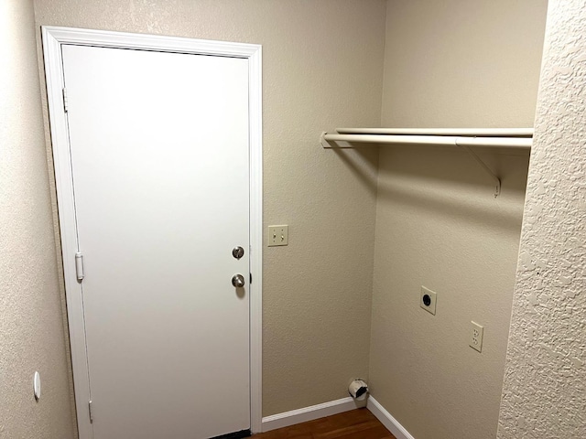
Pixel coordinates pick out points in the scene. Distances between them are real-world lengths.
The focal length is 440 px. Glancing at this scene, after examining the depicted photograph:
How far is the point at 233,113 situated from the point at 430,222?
1063 mm

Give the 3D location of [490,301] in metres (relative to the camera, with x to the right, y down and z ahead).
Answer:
(0.80, 0.33, 1.76)

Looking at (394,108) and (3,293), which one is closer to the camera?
(3,293)

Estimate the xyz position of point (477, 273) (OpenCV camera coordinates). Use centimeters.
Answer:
(77, 23, 182)

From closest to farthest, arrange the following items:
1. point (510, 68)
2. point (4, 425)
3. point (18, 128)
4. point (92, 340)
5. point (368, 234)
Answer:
point (4, 425) < point (18, 128) < point (510, 68) < point (92, 340) < point (368, 234)

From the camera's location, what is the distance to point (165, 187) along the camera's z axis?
2.00m

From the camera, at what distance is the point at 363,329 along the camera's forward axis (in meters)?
2.58

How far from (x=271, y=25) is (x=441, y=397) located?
6.34 ft

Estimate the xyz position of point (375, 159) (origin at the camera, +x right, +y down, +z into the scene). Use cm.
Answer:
(45, -33, 239)

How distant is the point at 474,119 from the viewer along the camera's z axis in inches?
69.9

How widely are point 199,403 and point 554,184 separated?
2092 millimetres

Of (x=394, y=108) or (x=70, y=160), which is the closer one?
(x=70, y=160)

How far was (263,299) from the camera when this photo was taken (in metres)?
2.30

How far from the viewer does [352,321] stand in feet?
8.32

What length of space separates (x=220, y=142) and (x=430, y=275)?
3.88 ft

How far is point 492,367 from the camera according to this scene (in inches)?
69.8

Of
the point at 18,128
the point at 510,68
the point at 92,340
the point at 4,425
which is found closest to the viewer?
the point at 4,425

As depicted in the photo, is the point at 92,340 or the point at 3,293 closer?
the point at 3,293

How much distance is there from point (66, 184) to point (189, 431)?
1.41m

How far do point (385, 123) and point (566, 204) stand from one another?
1702 mm

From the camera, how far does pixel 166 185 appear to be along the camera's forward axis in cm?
200

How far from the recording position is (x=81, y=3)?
5.73 ft

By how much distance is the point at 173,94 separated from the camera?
1938 millimetres
